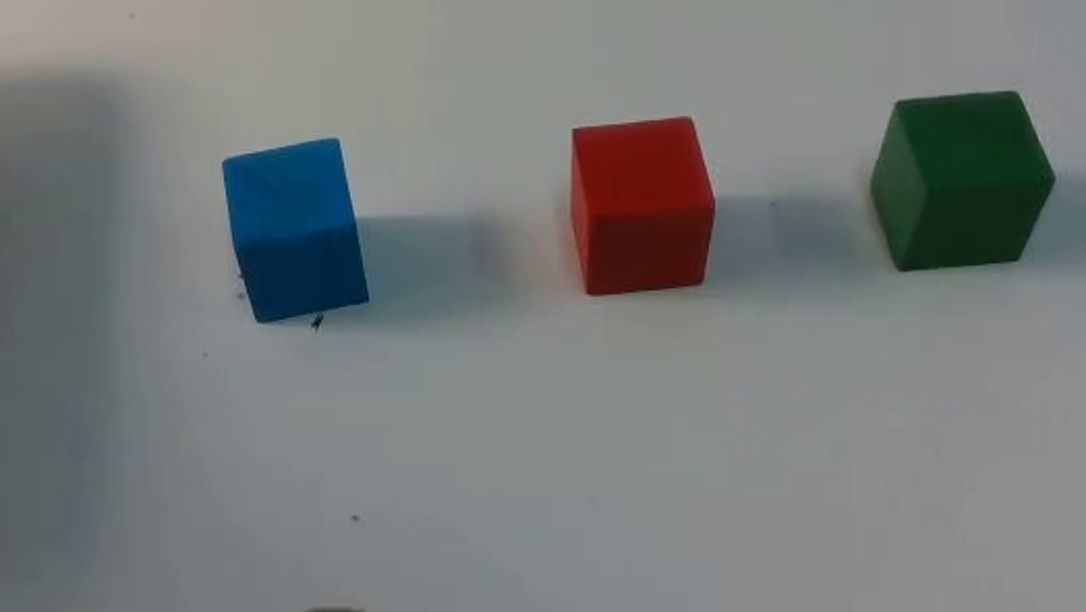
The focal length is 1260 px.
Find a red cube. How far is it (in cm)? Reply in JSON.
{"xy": [645, 204], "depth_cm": 47.8}
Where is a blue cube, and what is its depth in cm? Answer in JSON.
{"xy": [295, 231], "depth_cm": 48.6}
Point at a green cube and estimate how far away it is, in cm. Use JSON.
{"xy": [960, 179], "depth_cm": 47.1}
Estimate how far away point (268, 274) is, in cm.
49.9
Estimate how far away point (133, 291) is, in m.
0.536
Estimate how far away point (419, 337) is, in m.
0.511
